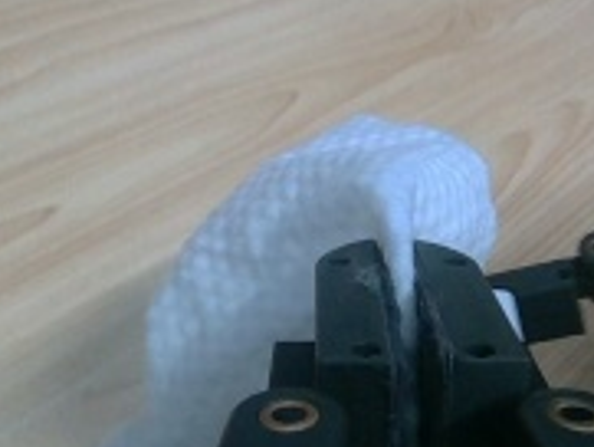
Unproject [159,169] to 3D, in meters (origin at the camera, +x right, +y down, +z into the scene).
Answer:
(-0.044, -0.017, 0.234)

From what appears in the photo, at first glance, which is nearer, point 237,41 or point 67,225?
point 67,225

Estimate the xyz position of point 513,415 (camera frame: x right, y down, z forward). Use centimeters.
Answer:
(2.3, 2.0, 7.2)

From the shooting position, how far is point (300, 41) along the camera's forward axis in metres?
0.29

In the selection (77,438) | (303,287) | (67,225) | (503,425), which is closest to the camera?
(503,425)

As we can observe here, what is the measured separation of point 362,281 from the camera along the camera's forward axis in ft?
0.32

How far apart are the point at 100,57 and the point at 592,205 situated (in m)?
0.19

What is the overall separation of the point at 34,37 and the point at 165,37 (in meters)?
0.05

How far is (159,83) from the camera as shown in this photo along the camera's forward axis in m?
0.26

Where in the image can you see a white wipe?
(287,264)

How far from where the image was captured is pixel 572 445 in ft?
0.21

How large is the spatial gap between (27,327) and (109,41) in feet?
0.39

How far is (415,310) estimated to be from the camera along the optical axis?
0.312ft

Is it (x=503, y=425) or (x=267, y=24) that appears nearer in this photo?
(x=503, y=425)

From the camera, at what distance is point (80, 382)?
185 mm

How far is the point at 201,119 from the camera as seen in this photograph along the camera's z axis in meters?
0.25

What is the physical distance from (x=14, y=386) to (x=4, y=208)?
0.06m

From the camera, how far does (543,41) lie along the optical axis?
0.32 metres
